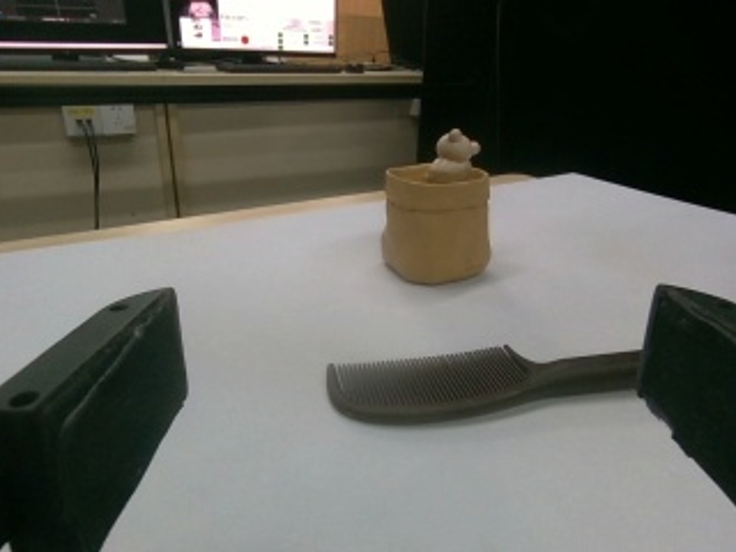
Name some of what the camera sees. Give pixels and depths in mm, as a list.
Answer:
- long counter (150, 77): 1305 mm
- wall socket (97, 118): 1293 mm

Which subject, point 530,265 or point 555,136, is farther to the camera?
point 555,136

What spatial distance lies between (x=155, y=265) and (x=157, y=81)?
44.06 inches

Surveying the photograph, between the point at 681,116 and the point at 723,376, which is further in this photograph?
the point at 681,116

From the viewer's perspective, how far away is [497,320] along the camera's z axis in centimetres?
33.2

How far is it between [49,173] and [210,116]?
46.2 cm

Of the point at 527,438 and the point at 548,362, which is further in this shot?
the point at 548,362

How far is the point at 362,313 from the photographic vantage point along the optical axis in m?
0.333

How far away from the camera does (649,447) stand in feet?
0.760

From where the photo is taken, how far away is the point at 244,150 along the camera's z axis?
157.7cm

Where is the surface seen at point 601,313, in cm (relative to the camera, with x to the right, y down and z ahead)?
(16.2, 2.6, 34.7)

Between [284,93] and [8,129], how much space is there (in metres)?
0.717

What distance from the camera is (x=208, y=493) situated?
0.198 meters

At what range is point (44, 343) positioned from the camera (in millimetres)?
285

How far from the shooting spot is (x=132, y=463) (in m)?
0.074

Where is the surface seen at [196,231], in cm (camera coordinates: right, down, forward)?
(-15.8, -4.1, 45.6)

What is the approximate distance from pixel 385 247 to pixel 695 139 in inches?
36.91

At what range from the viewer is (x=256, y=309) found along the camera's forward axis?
0.333 m
